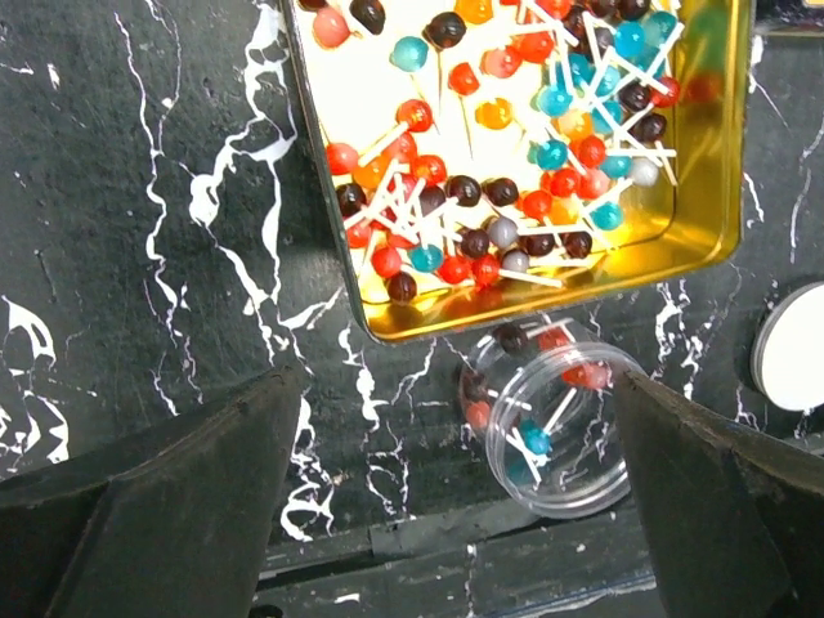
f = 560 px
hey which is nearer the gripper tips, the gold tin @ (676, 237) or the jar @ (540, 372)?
The jar is nearer.
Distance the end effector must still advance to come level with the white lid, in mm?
Roughly 128 mm ahead of the tips.
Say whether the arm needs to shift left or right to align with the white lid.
Easy: right.
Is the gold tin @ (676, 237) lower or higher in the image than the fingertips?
In the image, the gold tin @ (676, 237) appears higher than the fingertips.
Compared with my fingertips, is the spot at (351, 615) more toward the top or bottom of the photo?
The spot at (351, 615) is nearer the bottom of the photo than the fingertips.
